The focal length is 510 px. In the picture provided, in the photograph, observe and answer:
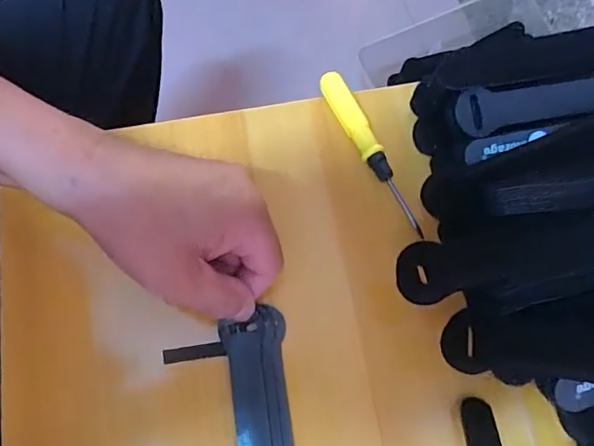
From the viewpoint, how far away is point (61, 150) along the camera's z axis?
0.245 m

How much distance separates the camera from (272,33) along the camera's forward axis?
1394mm

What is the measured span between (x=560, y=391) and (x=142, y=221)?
22.4 cm

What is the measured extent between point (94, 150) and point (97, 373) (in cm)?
41.7

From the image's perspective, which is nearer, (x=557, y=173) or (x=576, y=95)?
(x=557, y=173)

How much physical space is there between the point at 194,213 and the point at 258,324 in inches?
3.48

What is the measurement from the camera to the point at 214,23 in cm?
146.5

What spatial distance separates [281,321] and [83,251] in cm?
35.9

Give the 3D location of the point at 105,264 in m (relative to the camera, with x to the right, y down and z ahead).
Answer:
(-0.221, 0.048, 0.592)

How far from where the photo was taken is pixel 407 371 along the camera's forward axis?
34.6cm

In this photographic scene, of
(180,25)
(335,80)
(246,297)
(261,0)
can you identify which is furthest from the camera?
(180,25)

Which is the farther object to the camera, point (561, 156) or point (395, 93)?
point (395, 93)

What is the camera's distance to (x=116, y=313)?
60.0 centimetres

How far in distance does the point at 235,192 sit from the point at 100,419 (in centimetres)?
43.0

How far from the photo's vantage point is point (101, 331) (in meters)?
0.596

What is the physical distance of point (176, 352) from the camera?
1.012 feet

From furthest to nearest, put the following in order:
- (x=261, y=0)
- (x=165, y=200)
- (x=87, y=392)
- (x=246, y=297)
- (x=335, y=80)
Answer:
(x=261, y=0)
(x=87, y=392)
(x=335, y=80)
(x=246, y=297)
(x=165, y=200)

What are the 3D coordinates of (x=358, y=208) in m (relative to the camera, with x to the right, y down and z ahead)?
(0.042, -0.010, 0.349)

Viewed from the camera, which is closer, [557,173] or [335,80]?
[557,173]

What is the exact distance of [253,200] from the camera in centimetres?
27.1

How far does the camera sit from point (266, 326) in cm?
31.1

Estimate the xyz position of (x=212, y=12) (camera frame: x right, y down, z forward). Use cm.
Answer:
(-24.3, -60.5, 147.8)
